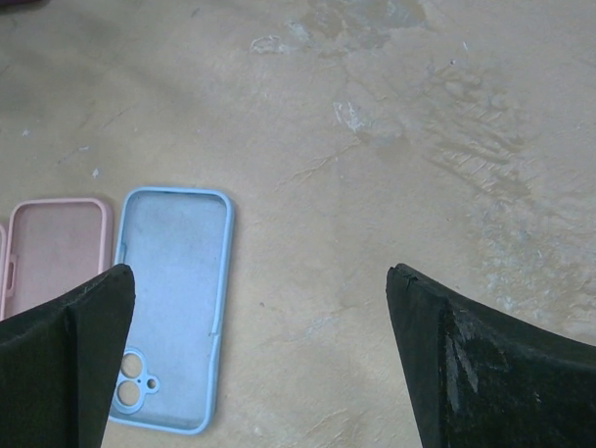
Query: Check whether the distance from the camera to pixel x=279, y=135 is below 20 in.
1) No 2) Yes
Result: 2
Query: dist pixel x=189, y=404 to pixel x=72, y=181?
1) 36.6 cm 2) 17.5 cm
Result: 2
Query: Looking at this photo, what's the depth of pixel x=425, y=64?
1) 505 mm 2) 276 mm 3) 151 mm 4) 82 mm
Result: 2
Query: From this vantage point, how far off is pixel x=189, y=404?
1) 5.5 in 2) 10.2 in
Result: 2
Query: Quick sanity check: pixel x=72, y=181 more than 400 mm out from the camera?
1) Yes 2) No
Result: 2
